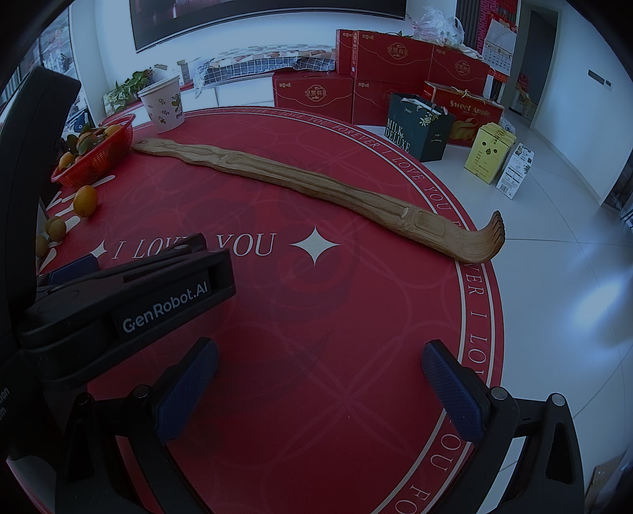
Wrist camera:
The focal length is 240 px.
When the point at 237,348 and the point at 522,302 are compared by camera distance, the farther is the point at 522,302.
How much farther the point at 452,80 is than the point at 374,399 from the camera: 0.76 metres.
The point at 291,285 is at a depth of 0.13 metres.
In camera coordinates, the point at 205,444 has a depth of 0.08 metres.
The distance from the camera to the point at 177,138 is 0.25 metres.
